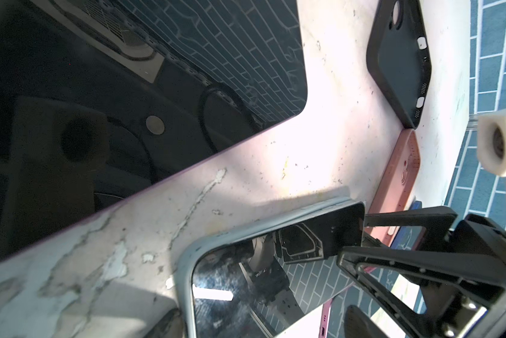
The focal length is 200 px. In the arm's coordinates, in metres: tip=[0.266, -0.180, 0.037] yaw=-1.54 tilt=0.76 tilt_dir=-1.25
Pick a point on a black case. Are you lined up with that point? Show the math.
Black case: at (398, 64)
Going straight down, the gripper lands at: (236, 294)
Offset right in the picture ≈ 0.195 m
Offset up in the picture ≈ 0.139 m
Picture right, in the arm's axes = (cos(yaw), sin(yaw)) = (cos(-1.54), sin(-1.54)) = (0.031, -1.000)
Picture up, in the arm's axes = (-sin(yaw), cos(yaw)) = (1.000, 0.031)
Move = offset right × picture right + offset up × picture up = 0.195 × (0.031, -1.000) + 0.139 × (1.000, 0.031) = (0.145, -0.191) m
New position = tip + move = (0.266, -0.180) + (0.145, -0.191) = (0.411, -0.371) m
Distance to move = √(0.145² + (-0.191)²) = 0.240 m
Lined up (within 0.02 m)? 0.240 ≥ 0.02, so no
